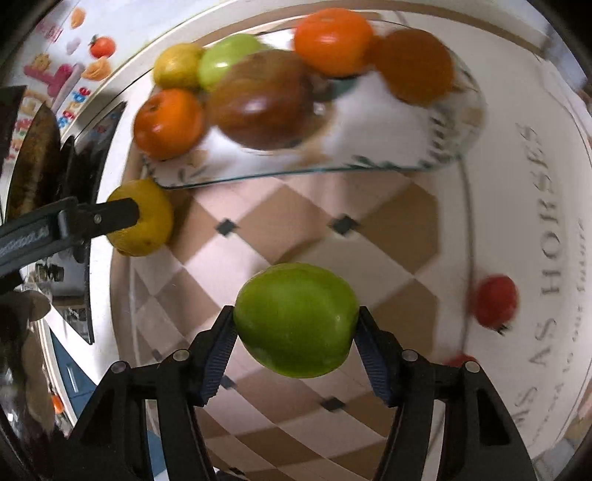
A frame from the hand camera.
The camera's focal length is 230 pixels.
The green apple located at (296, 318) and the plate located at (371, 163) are 0.08 meters apart.
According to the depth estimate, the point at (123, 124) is 0.23 meters from the camera.
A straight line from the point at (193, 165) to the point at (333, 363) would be 0.16 meters long.
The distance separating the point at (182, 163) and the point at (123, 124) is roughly 0.22 meters.
